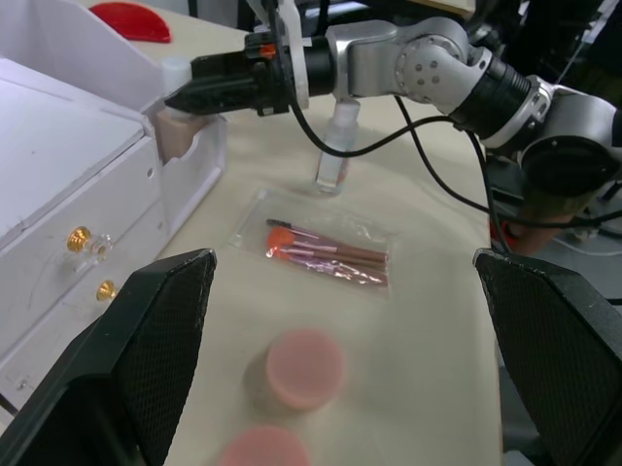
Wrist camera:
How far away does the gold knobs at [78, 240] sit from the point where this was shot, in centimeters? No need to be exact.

20

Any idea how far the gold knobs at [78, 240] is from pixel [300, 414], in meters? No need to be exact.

0.17

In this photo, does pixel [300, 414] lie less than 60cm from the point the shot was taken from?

Yes.

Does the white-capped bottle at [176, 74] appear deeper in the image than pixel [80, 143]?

Yes.

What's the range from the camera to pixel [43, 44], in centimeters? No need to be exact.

35

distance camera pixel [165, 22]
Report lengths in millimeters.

700

